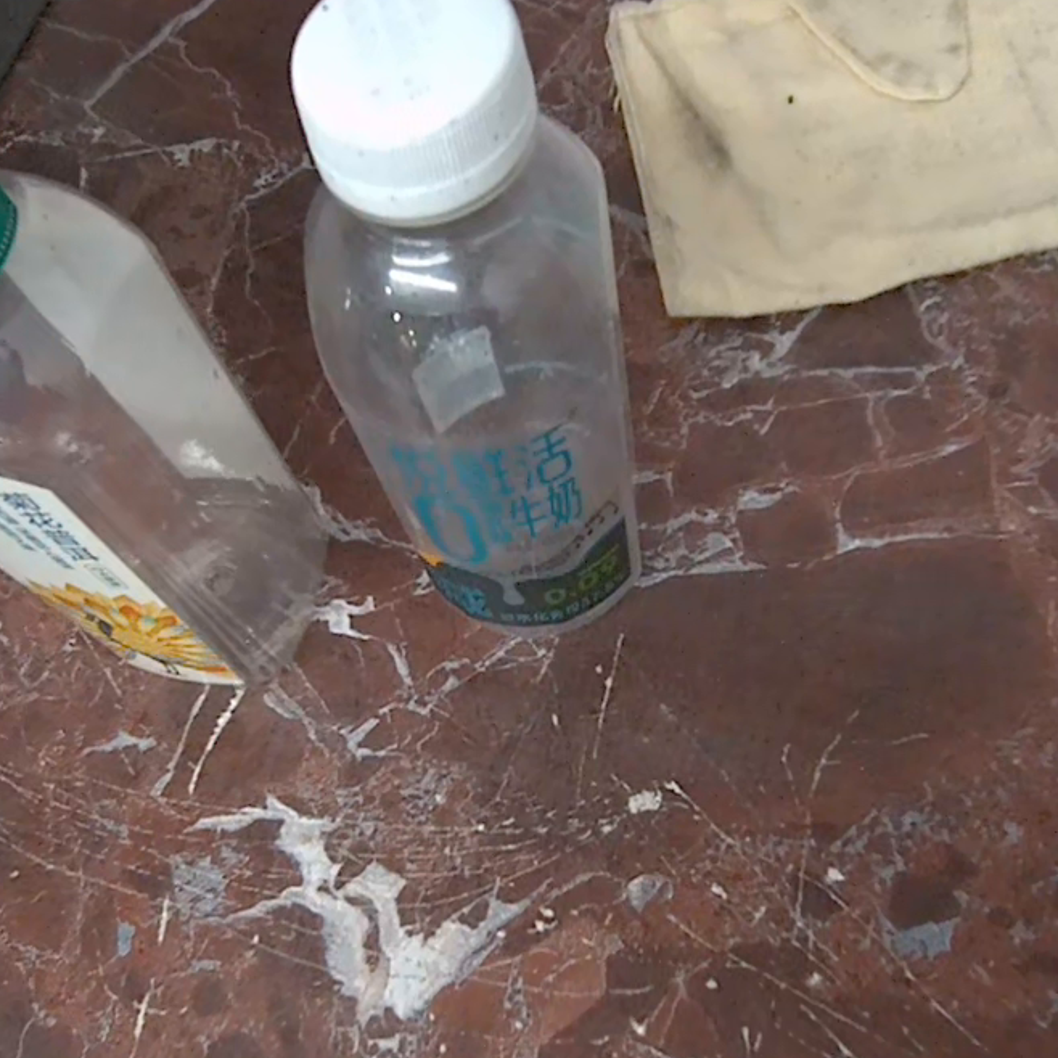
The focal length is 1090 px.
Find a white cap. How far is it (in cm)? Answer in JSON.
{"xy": [418, 100], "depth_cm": 17.6}
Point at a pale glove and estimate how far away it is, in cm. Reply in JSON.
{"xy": [922, 100], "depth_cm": 36.6}
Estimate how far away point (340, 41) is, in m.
0.183
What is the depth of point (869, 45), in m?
0.373
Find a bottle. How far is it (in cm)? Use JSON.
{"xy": [32, 394], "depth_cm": 20.8}
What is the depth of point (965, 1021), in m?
0.265
